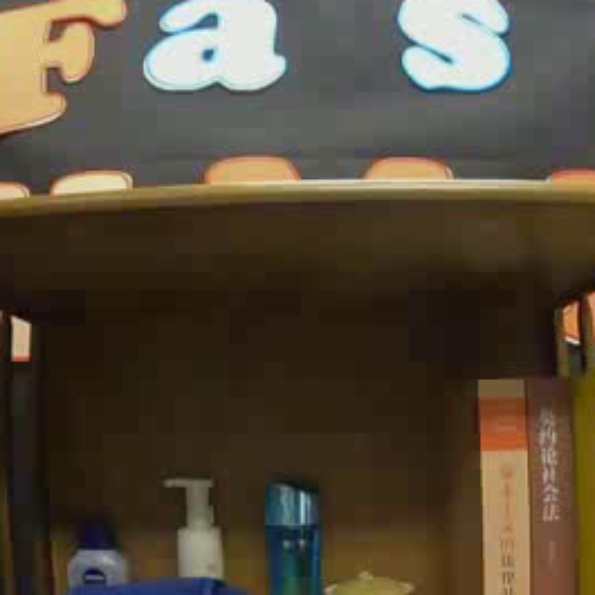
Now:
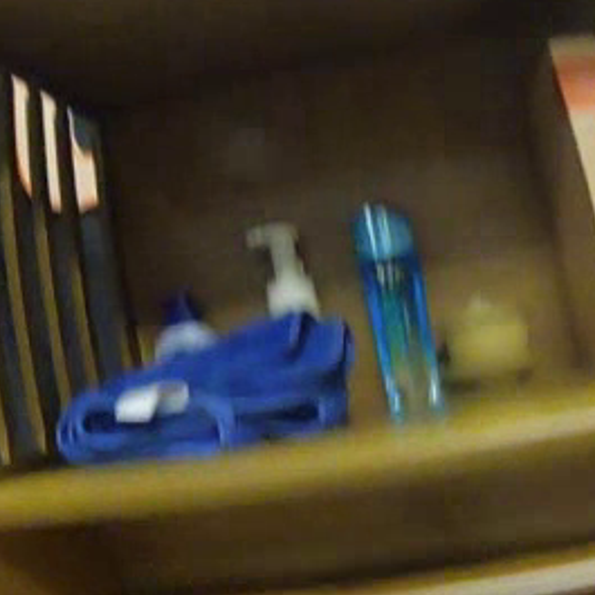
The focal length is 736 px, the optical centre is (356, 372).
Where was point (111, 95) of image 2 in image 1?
[53, 306]
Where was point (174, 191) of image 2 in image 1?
[100, 407]
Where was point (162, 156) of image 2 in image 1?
[93, 369]
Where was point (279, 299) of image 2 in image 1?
[188, 547]
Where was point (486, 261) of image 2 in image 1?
[379, 530]
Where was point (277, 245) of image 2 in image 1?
[192, 494]
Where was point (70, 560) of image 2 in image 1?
out of view
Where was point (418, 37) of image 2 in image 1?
[359, 305]
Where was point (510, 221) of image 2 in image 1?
[405, 491]
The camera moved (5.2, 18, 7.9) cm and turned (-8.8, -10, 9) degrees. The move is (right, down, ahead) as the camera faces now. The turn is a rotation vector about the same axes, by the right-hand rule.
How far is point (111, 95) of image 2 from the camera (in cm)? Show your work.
In image 1: (53, 306)
Lens distortion: too large to triangulate
Depth ≈ 68.4 cm
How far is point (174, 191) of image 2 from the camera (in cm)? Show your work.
In image 1: (100, 407)
Lens distortion: too large to triangulate
Depth ≈ 74.6 cm
